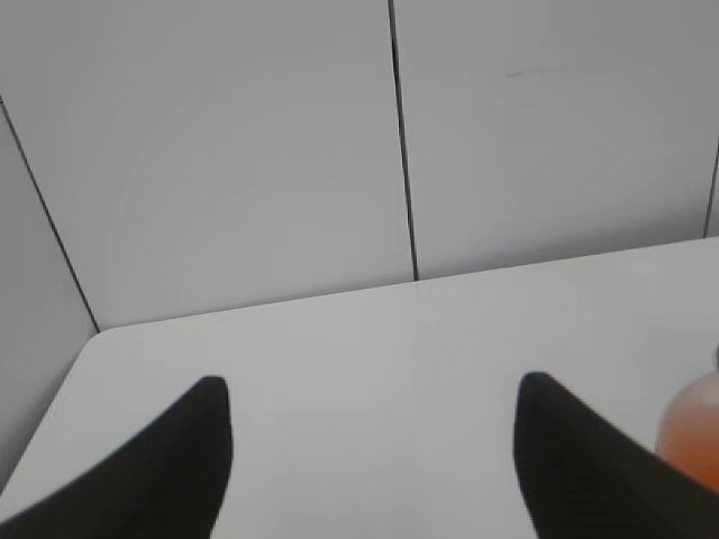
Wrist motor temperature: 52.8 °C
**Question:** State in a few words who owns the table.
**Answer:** Can't tell from the photo.

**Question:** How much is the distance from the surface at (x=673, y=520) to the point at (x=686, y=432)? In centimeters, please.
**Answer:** 16.0

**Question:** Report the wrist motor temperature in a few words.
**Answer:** 52.8 °C

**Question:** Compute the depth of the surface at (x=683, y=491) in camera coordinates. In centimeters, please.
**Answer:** 7.5

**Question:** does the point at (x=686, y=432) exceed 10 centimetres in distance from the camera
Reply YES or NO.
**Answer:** YES.

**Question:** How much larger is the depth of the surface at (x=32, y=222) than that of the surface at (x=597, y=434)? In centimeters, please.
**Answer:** 49.6

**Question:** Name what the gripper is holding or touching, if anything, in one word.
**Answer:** Nothing

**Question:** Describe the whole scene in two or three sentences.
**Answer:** A mostly empty white surface stands against pale grey panels with dark seams between them. Two blurry dark gripper fingers reach in from the bottom of the view. At the right edge, a rounded, orange-pink object is partly cut off, with a bit of something dark just above it.

